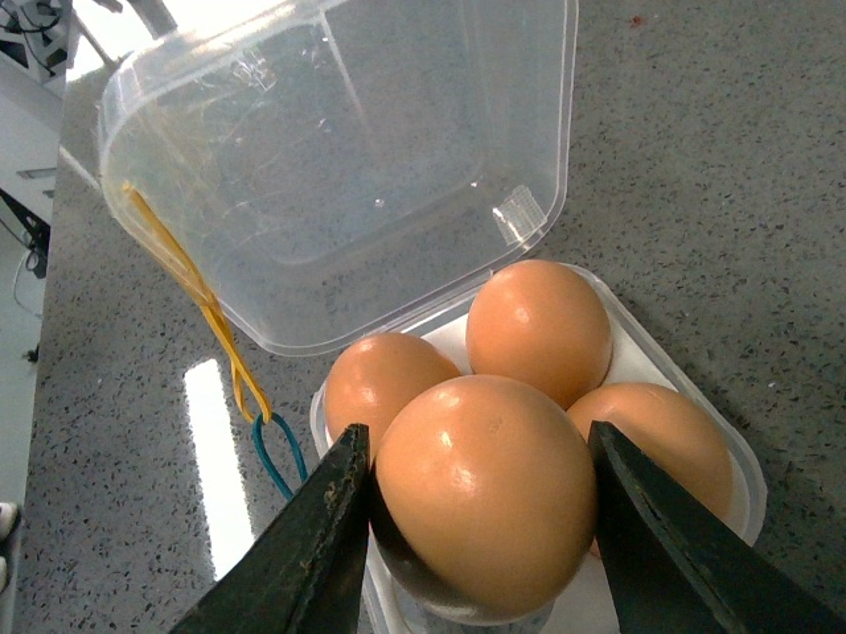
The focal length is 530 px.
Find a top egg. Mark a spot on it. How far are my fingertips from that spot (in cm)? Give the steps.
Where the fingertips would meet: pixel (465, 441), depth ≈ 10.0 cm
Top egg: pixel (538, 326), depth ≈ 13.9 cm
Ahead = object depth - fingertip depth = 13.9 - 10.0 = 3.9 cm
Right of the fingertips ≈ 2.2 cm
Down from the fingertips ≈ -2.2 cm
Straight-line distance = √(ahead² + right² + down²) = √(3.9² + 2.2² + (-2.2)²) = 5.0 cm
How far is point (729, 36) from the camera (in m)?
0.279
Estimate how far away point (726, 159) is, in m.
0.230
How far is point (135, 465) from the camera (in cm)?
21.9
